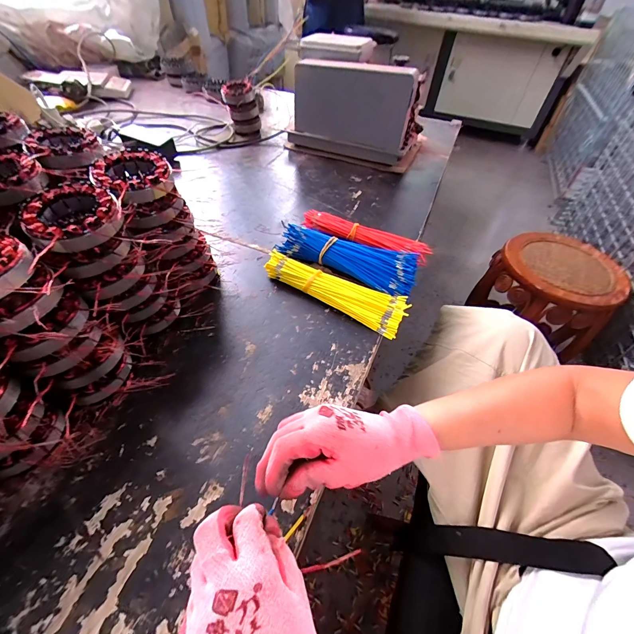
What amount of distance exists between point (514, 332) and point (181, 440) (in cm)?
48.4

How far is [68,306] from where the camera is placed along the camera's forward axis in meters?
0.324

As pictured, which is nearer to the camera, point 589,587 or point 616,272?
point 589,587

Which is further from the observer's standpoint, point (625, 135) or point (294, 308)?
point (625, 135)

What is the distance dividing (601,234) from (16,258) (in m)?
1.463

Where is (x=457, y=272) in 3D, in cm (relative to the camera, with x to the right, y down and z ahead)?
(64.6, -20.5, 144.2)

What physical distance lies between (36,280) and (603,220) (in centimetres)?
149.8

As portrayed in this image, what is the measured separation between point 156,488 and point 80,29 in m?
1.653

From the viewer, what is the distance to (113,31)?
122.0cm

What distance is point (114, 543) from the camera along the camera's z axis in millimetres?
295

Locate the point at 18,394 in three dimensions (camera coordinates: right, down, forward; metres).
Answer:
(-0.307, 0.079, 0.322)

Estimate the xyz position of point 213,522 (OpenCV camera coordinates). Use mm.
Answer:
(-76, 150, 229)

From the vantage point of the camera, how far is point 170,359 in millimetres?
428

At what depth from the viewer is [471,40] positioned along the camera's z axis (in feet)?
6.005

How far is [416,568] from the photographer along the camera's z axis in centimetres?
41.5

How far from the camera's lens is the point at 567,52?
1756 mm

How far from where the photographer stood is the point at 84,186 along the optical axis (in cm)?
34.8

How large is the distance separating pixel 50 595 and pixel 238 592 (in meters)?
0.210

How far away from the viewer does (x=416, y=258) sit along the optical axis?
547mm

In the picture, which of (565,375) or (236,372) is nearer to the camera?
(565,375)

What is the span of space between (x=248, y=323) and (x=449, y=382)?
1.091ft

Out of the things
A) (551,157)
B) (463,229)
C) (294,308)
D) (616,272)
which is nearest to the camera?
(294,308)

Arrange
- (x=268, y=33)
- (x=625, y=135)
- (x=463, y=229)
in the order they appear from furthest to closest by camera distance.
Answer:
(x=268, y=33) → (x=463, y=229) → (x=625, y=135)
